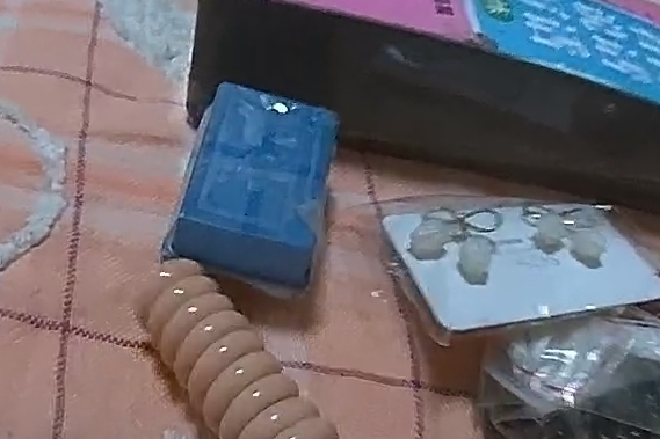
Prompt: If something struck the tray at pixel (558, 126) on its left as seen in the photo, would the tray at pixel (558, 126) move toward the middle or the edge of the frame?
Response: The edge.

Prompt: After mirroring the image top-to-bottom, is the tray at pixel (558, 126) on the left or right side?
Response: Right.

